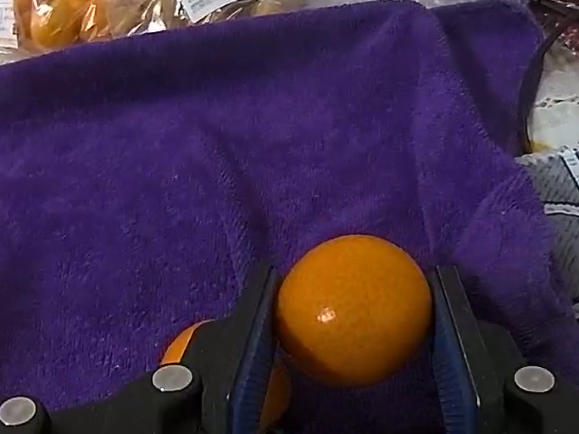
Question: Next, the distance between the purple towel at <48, 214> and the orange at <354, 303>. Use millimetres.
Answer: 151 mm

Question: What distance separates the orange at <354, 303> from the camera, in millimetres?
Answer: 98 mm

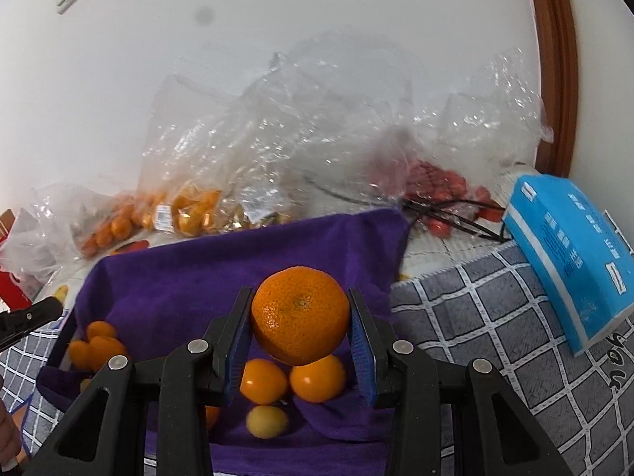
Question: Next, the distance between the purple towel at <161, 296> and the large orange at <299, 306>. Use millimetres.
Answer: 233 mm

Question: What distance separates the purple towel at <161, 296> from the camera, in millimetres?
Answer: 266 mm

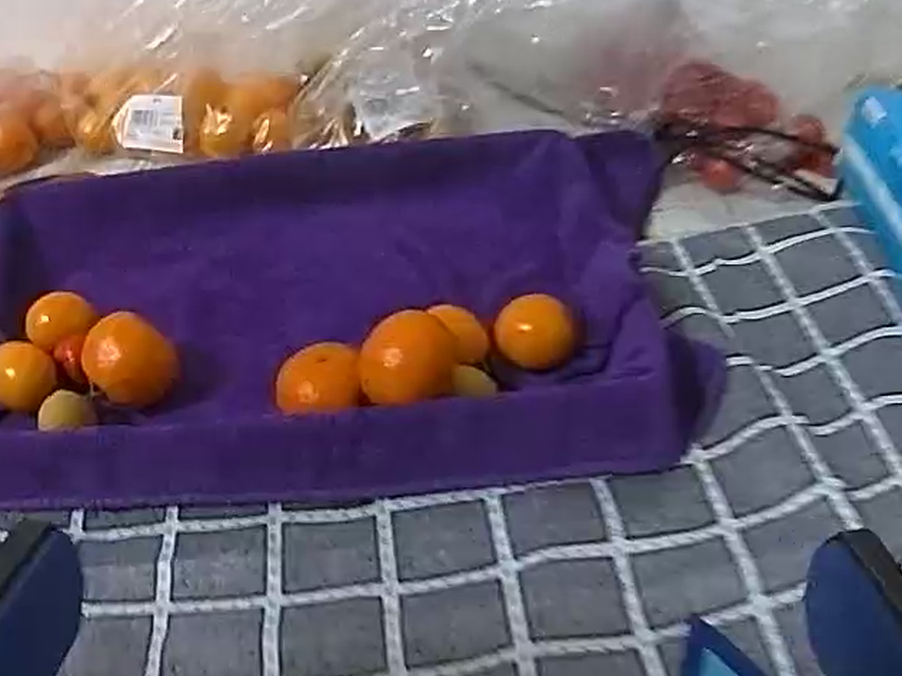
Question: Next, the distance between the purple towel at <266, 255> and the large orange at <409, 358>. Use millimetres.
Answer: 158 mm

Question: What distance separates the purple towel at <266, 255> from the camera, in millimetres?
Answer: 463 mm

